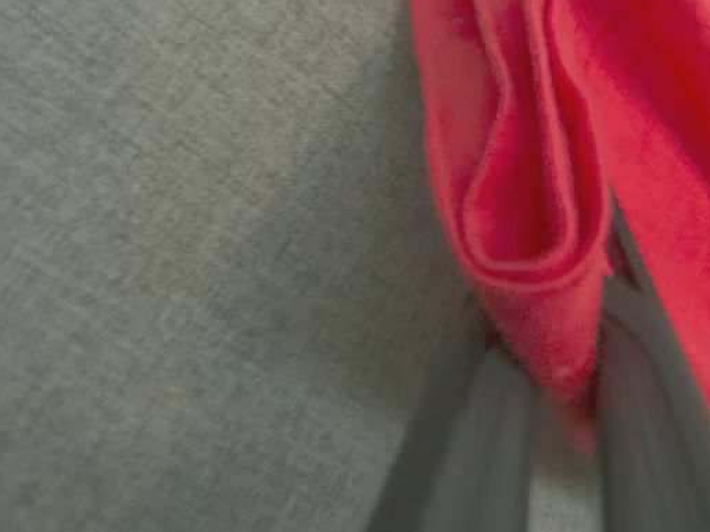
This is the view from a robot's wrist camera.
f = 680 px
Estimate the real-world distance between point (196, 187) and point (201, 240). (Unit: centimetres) Approximately 0.8 centimetres.
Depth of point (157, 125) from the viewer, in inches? Approximately 4.5 inches.
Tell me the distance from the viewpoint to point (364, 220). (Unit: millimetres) Approximately 126 millimetres.
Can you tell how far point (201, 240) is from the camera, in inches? Approximately 4.5 inches.
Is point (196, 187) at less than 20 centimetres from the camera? Yep.
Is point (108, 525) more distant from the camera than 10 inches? Nope.
